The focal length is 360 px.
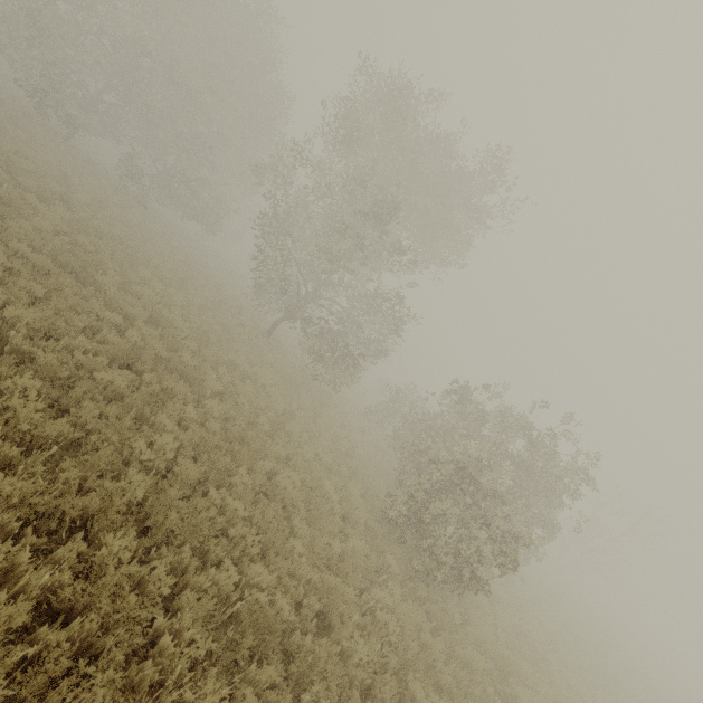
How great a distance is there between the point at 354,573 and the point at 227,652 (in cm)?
329

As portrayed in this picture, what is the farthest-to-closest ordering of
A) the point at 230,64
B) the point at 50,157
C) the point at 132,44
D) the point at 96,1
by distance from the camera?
the point at 230,64, the point at 132,44, the point at 96,1, the point at 50,157

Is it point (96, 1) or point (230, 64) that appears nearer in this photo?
point (96, 1)

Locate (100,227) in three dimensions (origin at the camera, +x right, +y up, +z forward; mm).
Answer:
(-10748, 5307, 15324)

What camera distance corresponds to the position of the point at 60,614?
12.7ft

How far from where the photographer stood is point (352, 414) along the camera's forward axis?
907 inches

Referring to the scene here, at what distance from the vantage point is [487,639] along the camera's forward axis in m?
9.76

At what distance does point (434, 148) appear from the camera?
1899cm

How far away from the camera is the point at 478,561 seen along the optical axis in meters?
9.41

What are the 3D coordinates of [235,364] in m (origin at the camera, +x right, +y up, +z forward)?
(-4.72, -0.55, 14.60)

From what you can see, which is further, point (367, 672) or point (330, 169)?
point (330, 169)

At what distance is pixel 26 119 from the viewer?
21.6 metres

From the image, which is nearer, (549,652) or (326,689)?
(326,689)

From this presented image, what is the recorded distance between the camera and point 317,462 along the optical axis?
12450 mm

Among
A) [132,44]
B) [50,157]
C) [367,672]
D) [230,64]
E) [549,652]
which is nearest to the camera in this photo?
[367,672]

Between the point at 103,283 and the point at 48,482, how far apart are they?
25.3 ft

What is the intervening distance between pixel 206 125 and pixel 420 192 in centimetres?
1845

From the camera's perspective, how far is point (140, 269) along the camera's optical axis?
14116 millimetres

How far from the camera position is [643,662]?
97.3ft

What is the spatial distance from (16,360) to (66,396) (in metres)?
0.94

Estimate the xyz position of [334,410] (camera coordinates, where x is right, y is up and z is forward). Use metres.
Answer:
(-0.92, -3.33, 20.09)

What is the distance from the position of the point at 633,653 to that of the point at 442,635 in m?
33.2
